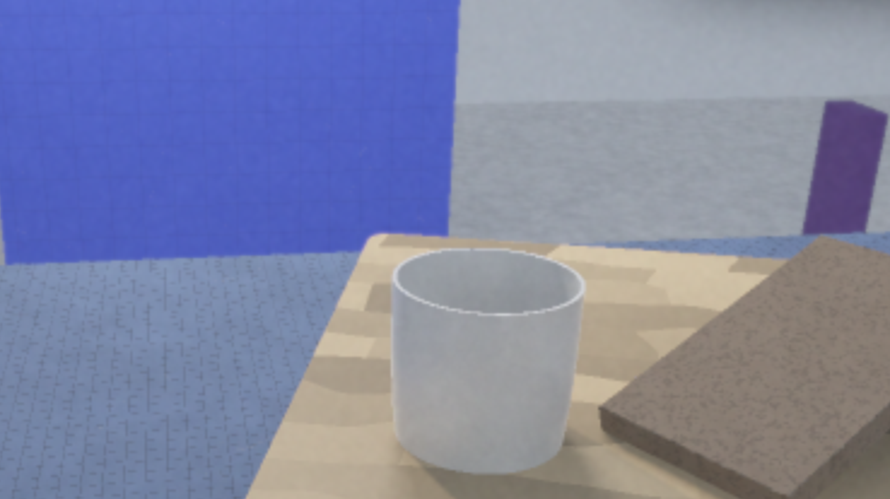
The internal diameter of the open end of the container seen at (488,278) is 7 cm.
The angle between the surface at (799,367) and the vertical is 73 degrees.
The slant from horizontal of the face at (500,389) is 88 degrees.
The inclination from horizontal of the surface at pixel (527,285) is 90 degrees.
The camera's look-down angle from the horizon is 19 degrees.
